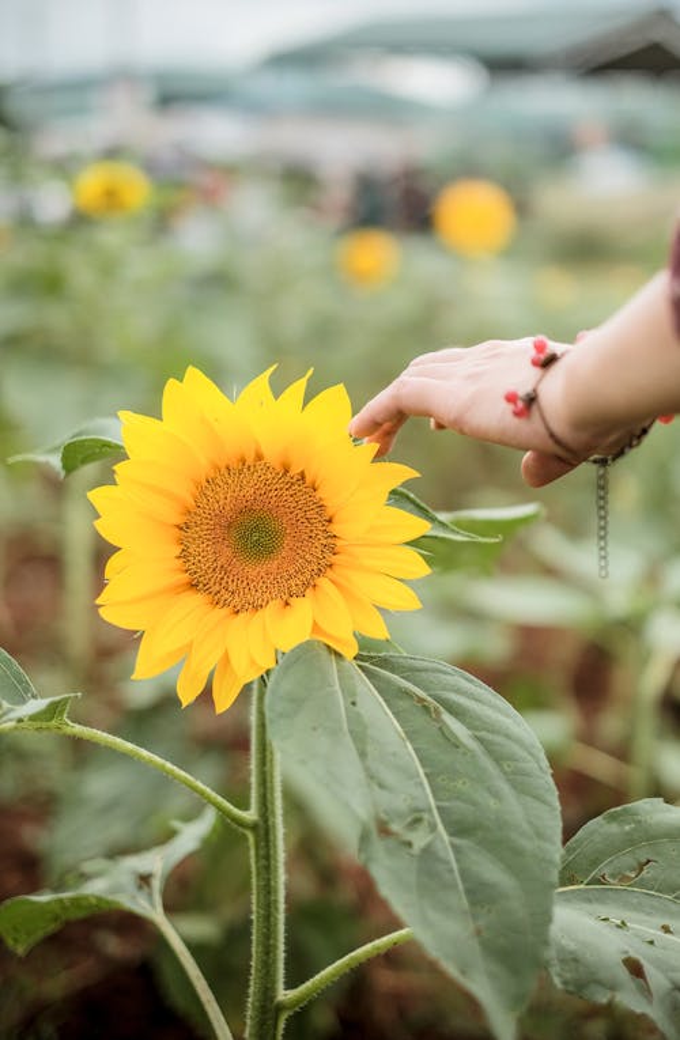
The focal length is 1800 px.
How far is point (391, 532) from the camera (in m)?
0.713
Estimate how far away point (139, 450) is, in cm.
71.1
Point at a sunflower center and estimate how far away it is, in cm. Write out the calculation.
Pixel: (256, 537)
Edge pixels: (184, 564), (325, 509)
Apparent size = sqrt((325 - 184)^2 + (564 - 509)^2) = 151 px
Actual size ≈ 6.1 cm
Distance = focal length * actual size / apparent size = 1800 * 6.1 / 151 = 72.7 cm
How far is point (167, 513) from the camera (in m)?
0.719
